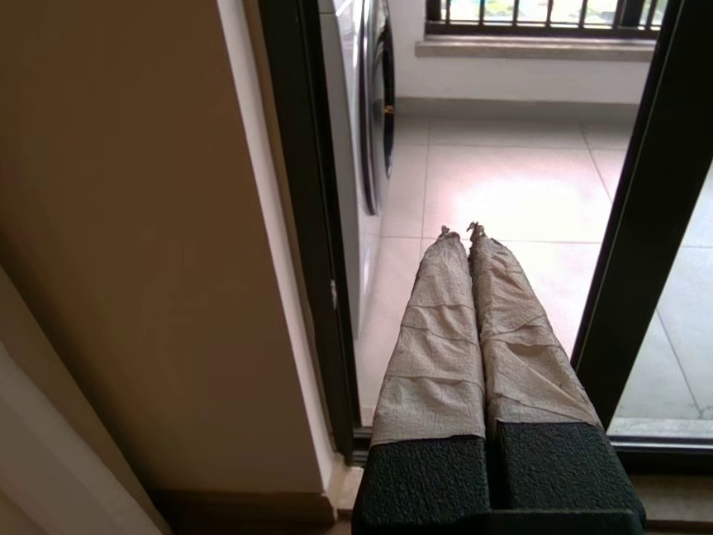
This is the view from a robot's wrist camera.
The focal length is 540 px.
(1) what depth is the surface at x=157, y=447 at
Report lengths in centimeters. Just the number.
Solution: 74.4
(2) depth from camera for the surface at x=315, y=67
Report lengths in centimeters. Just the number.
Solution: 48.5
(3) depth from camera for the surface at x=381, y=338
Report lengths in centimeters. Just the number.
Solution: 125.4
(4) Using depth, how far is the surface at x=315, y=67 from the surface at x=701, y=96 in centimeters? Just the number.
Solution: 36.1
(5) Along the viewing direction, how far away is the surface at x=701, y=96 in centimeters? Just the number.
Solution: 47.3
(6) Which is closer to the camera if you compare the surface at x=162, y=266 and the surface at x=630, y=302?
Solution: surface at x=162, y=266
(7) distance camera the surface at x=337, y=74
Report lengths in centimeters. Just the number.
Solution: 74.6
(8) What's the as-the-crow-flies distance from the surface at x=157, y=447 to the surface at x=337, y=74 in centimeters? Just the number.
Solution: 56.0
